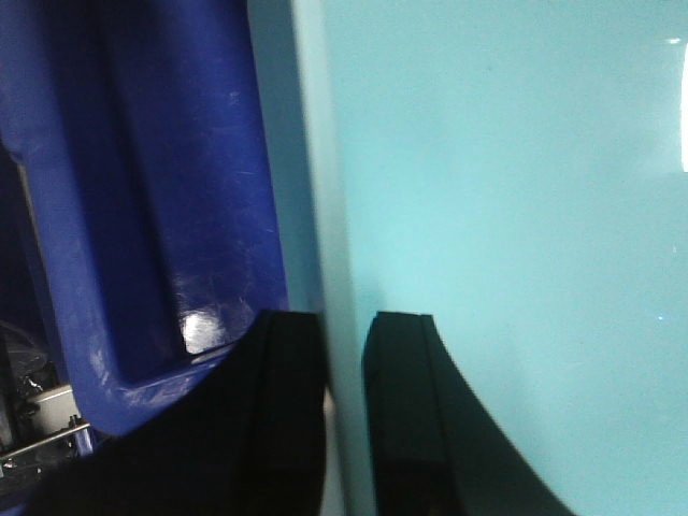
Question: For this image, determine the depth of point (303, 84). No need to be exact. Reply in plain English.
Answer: From the look of it, point (303, 84) is 100 mm from the camera.

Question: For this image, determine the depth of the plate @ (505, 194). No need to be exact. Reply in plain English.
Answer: From the look of it, the plate @ (505, 194) is 175 mm from the camera.

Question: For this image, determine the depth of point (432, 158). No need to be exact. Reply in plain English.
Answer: From the look of it, point (432, 158) is 170 mm from the camera.

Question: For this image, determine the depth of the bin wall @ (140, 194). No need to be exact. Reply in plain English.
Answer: From the look of it, the bin wall @ (140, 194) is 320 mm from the camera.

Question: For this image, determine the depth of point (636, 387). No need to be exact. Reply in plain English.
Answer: From the look of it, point (636, 387) is 188 mm from the camera.

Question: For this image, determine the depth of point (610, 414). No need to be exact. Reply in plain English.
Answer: From the look of it, point (610, 414) is 184 mm from the camera.

